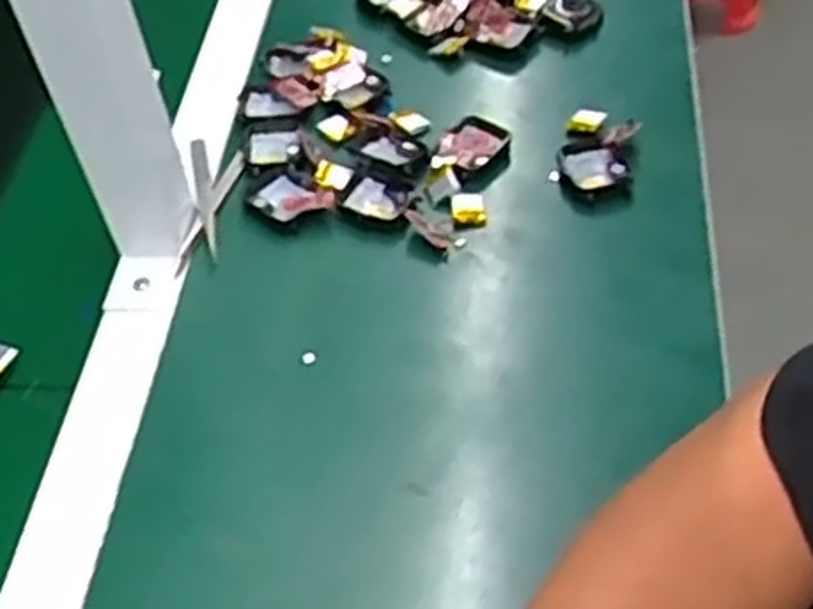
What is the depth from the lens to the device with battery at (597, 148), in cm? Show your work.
Opposite edges: (606, 113), (586, 197)
True size parallel to the image plane ≈ 5.2 cm
Size in the image = √((606 - 586)² + (197 - 113)²) = 86 px
Focal length ≈ 1000 px
Distance from the camera = focal length × true size / size in the image = 1000 × 5.2 / 86 = 60.5 cm
